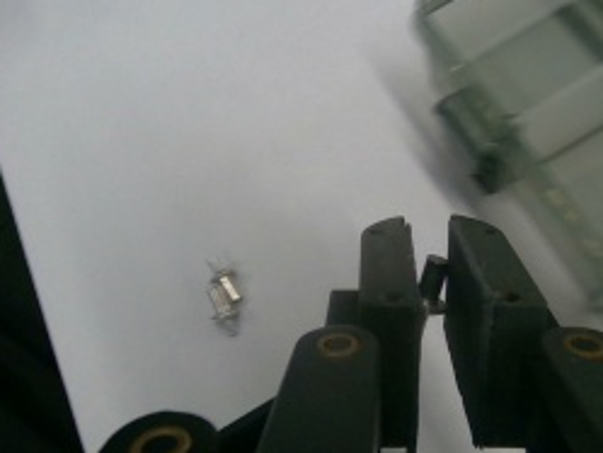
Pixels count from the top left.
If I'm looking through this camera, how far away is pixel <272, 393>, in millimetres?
Around 170 millimetres.
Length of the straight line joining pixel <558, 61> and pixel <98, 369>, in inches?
I get 7.5 inches.
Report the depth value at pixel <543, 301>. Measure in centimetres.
I'd say 7.3 centimetres.
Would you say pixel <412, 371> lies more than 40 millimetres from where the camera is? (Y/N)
Y
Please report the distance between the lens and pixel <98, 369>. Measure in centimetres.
Maybe 19.2 centimetres.
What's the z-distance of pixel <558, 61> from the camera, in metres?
It's about 0.172 metres away.
